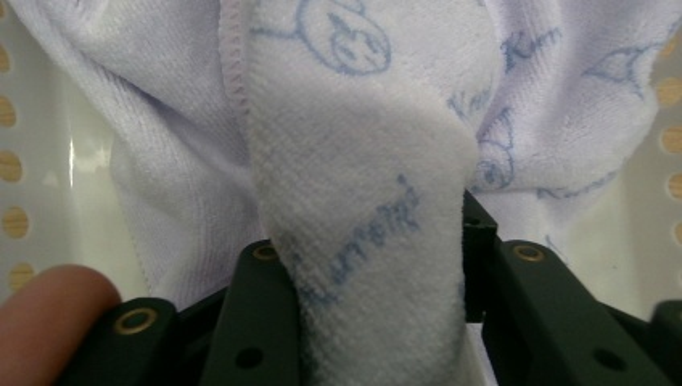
is the camera less than 4 centimetres away from the towel at (x=370, y=234)
(yes/no)
no

Depth ordering question: the spot at (x=427, y=283) in front of the spot at (x=102, y=198) relative to the camera? (yes/no)
yes

In this image, is the spot at (x=677, y=139) over 7 centimetres away from the camera? (yes/no)
yes

Say which is nearer to the lens: the spot at (x=410, y=264) or the spot at (x=531, y=158).
the spot at (x=410, y=264)

the depth at the spot at (x=274, y=285)? No need to be exact. Write numbers in words.
seven centimetres

Checking: how far is the spot at (x=410, y=264) from the towel at (x=370, y=234)? No need to be exact. Write numbers in words.
one centimetre

How far is it from the spot at (x=531, y=158) over to the spot at (x=274, y=285)? No need to be exact. Write numbers in words.
eight centimetres

